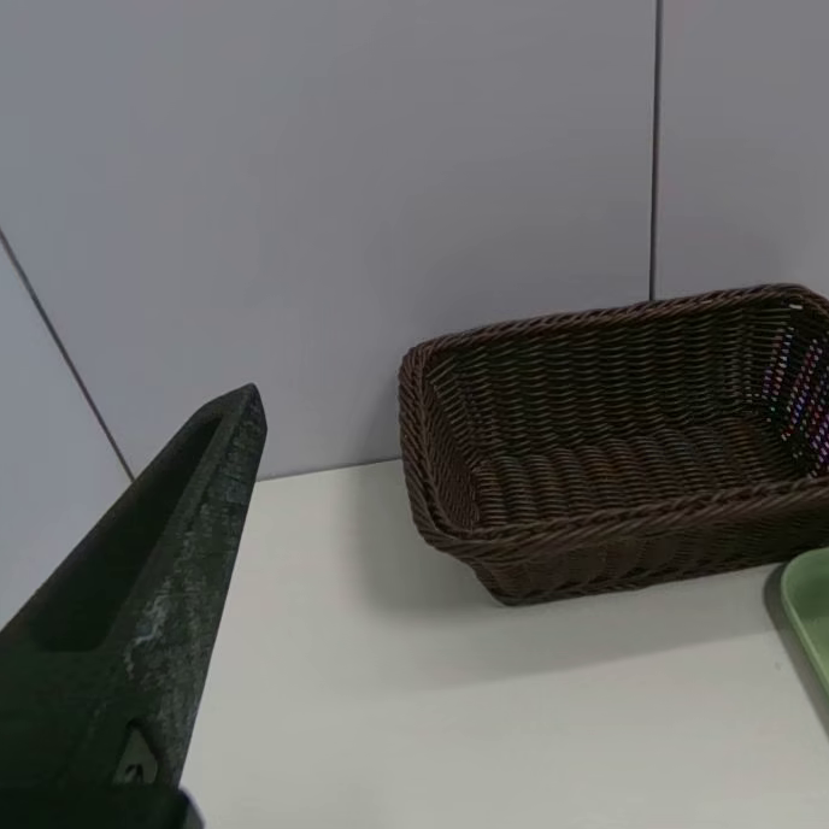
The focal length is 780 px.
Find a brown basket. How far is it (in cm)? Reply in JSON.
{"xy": [617, 431], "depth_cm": 57.6}
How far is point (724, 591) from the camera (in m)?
0.473
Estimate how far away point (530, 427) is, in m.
0.570
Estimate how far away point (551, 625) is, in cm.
46.9
